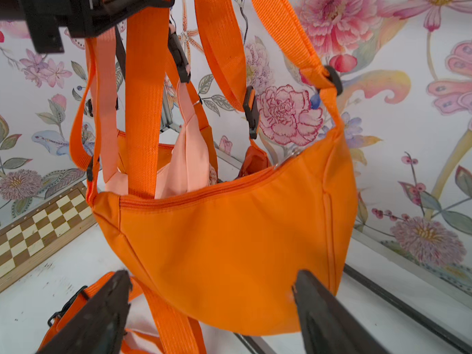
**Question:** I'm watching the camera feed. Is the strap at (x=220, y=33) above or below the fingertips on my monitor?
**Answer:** above

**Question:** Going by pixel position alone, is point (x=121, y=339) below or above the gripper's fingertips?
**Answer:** below

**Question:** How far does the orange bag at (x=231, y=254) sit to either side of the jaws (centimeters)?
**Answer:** 1.5 centimeters right

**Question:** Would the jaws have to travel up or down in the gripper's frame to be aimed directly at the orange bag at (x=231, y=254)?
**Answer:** down

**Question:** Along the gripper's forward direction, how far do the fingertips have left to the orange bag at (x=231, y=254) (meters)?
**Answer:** about 0.067 meters

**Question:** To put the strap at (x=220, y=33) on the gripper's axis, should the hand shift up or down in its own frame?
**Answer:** up

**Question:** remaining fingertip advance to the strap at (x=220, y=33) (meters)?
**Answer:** about 0.227 meters

